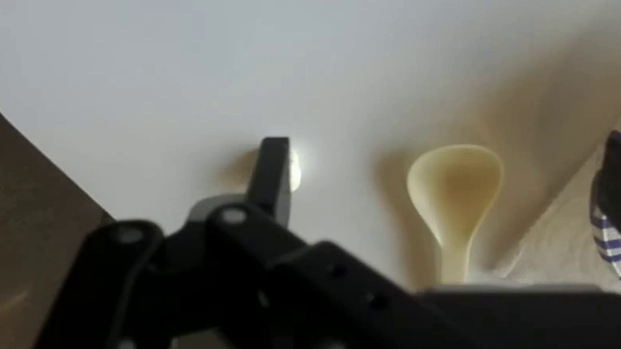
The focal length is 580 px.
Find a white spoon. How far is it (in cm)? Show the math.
Location: (455, 174)
Edge pixels: (409, 194), (480, 221)
Apparent size = √((480 − 409)² + (221 − 194)²) = 76 px
Real size ≈ 3.2 cm
Depth = focal length × real size ÷ apparent size = 580 × 3.2 ÷ 76 = 24.4 cm
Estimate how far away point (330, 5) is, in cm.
19.9
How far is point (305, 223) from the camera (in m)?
0.25
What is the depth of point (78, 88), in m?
0.21
